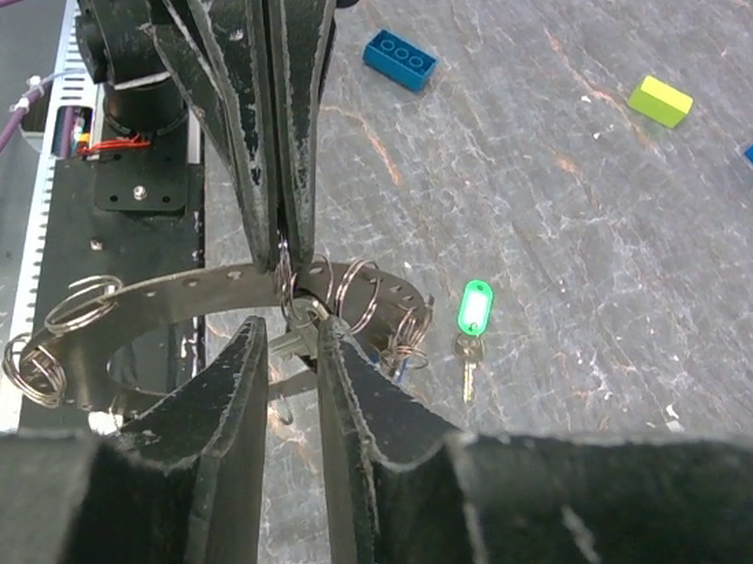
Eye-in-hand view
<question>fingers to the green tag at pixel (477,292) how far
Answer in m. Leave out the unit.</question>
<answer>0.349</answer>
